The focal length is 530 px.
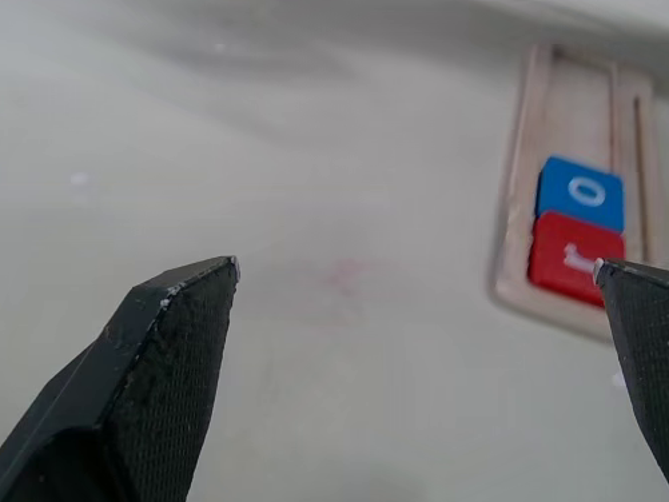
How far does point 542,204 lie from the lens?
0.186 m

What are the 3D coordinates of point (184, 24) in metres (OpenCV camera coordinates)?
(-0.066, -0.101, 0.236)

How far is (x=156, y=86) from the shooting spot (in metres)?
0.209

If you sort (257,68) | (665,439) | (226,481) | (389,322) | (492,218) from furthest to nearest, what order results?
(257,68)
(492,218)
(389,322)
(226,481)
(665,439)

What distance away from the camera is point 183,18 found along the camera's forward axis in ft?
0.786

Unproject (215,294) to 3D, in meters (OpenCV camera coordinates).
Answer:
(-0.020, 0.007, 0.092)

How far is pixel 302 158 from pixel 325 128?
19 mm

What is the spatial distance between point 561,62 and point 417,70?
0.078 m

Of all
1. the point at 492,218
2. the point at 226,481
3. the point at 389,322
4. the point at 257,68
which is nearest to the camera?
the point at 226,481

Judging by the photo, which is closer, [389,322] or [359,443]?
[359,443]

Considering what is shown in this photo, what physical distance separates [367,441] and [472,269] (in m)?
0.069

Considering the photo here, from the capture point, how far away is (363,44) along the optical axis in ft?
0.802

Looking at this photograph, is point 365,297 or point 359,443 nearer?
point 359,443

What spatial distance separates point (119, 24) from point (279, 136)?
0.314 feet

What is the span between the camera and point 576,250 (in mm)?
175

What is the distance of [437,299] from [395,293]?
0.013m

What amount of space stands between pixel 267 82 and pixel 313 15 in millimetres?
60

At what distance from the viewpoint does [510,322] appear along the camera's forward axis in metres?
0.164

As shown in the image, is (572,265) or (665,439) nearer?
(665,439)

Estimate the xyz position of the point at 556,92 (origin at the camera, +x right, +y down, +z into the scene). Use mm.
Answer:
(103, -74, 237)

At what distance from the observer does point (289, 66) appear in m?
0.227

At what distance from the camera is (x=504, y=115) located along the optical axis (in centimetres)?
22.6

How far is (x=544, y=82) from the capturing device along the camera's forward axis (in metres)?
0.240
